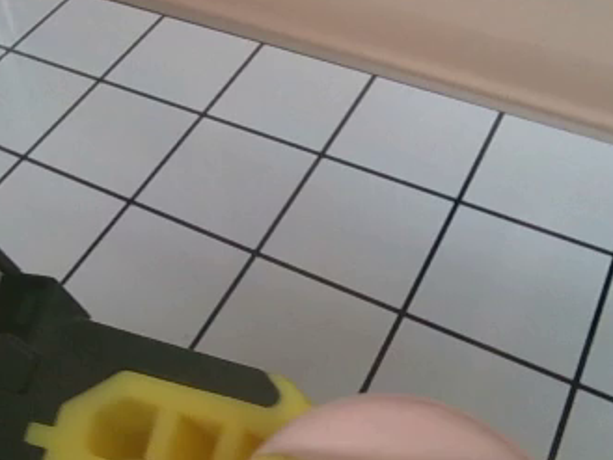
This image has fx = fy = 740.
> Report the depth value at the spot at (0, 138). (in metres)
0.545 meters
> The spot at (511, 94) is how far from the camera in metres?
0.594 meters
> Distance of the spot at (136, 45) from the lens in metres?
0.622 meters
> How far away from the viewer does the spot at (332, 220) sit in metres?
0.501 meters
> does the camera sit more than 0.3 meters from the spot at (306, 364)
Yes
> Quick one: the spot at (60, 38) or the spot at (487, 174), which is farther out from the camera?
The spot at (60, 38)
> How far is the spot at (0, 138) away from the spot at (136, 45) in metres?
0.148 meters
